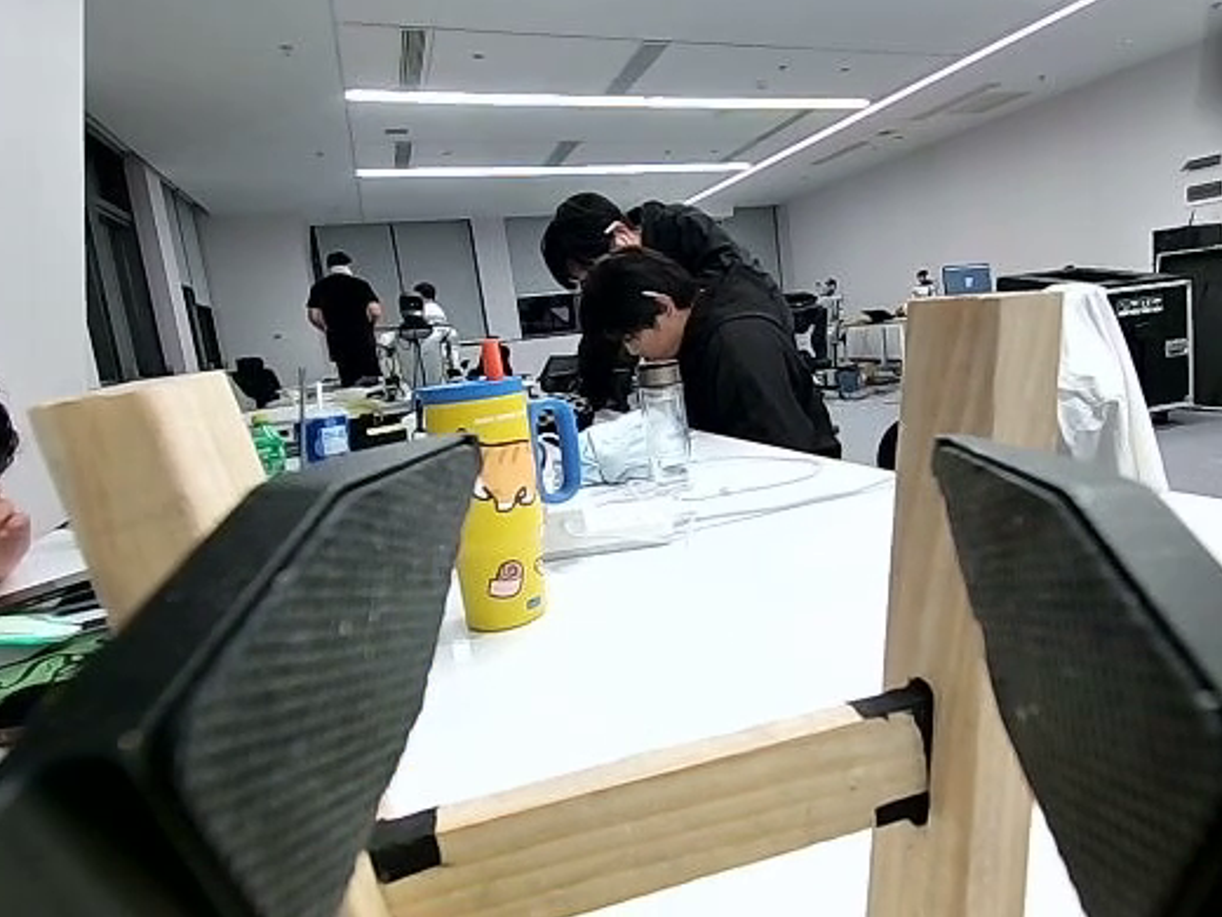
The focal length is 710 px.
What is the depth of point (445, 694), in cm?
49.8
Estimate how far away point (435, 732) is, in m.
0.450
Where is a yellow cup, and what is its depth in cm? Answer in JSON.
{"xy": [501, 574], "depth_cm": 58.6}
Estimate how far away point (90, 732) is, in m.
0.045
